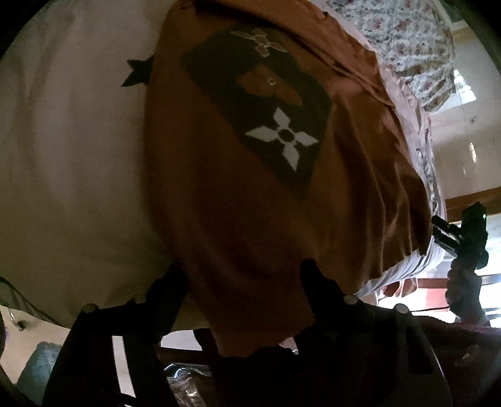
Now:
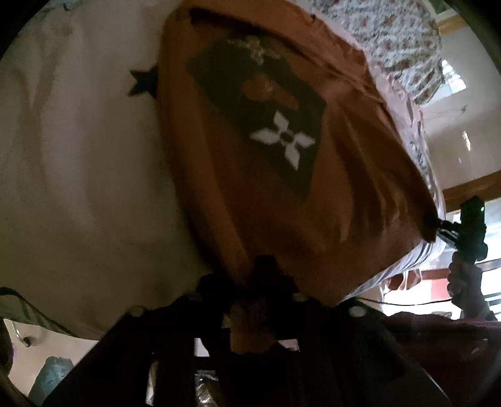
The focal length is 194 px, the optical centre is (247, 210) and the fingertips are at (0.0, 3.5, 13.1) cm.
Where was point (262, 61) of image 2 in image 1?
[267, 55]
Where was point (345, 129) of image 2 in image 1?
[350, 130]
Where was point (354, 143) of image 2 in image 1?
[359, 145]
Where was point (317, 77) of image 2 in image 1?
[324, 75]
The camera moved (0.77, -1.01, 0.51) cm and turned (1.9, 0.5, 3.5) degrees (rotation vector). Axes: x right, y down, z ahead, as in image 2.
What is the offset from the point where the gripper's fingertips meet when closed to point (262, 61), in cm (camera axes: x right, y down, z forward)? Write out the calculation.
Same point in image 1: (267, 55)
Lens distortion: too large to triangulate
Depth by eye: about 16.5 cm
Right of the camera: about 1.6 cm
Down from the camera: about -16.2 cm
From the fingertips = (right, down, depth) - fingertips = (1.6, -16.2, 16.5) - (0.0, 3.5, 13.1) = (1.6, -19.7, 3.4) cm
Would the fingertips close on that exact spot? no
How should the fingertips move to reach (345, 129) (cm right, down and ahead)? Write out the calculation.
Same point in image 1: (350, 130)
Lens distortion: too large to triangulate
Depth by eye: about 19.8 cm
Right of the camera: about 11.8 cm
Down from the camera: about -9.8 cm
From the fingertips = (right, down, depth) - fingertips = (11.8, -9.8, 19.8) - (0.0, 3.5, 13.1) = (11.8, -13.3, 6.7) cm
Would the fingertips close on that exact spot? no
